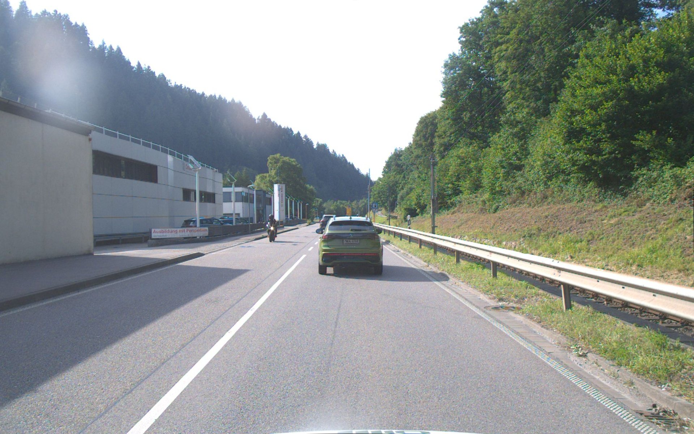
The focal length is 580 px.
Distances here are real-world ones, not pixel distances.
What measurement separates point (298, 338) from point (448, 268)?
9.08 m

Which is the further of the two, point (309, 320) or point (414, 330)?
point (309, 320)

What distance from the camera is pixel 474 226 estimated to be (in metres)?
50.9

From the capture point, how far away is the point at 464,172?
239 ft

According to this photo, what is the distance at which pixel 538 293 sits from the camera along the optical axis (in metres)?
10.6

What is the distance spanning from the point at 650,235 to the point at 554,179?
17521mm

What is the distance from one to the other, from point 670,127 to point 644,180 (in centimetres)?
378

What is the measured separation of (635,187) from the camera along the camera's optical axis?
28047 millimetres

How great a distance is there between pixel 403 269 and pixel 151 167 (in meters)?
37.0

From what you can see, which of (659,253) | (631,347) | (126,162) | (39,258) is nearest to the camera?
(631,347)

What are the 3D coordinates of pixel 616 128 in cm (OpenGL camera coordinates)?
(1320, 405, -2919)

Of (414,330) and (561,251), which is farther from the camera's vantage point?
(561,251)

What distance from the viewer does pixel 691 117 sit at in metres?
27.4

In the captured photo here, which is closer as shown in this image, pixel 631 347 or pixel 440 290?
pixel 631 347

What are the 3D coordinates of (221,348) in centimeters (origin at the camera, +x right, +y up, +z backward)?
(-153, -151, -684)

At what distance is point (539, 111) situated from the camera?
6489cm

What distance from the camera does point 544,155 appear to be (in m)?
38.9

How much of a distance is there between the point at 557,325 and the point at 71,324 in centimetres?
679

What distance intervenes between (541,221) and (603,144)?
6.52 m

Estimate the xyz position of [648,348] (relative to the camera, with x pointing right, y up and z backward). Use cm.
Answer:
(312, -136, -615)

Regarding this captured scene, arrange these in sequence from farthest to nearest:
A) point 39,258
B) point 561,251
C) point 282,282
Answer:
point 561,251 > point 39,258 > point 282,282

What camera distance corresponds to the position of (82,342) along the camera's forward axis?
711cm

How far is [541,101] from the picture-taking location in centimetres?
6708
